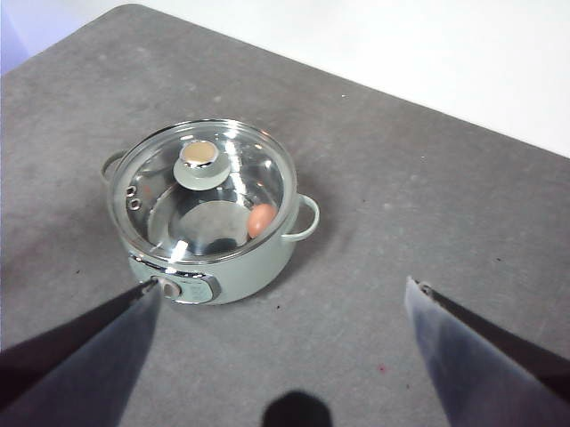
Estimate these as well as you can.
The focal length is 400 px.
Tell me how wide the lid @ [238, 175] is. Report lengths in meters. Approximately 0.234 m
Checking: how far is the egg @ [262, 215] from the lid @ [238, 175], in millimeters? Approximately 89 mm
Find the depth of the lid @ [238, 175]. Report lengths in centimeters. Approximately 60.9 cm
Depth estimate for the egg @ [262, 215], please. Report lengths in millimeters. Approximately 558 mm
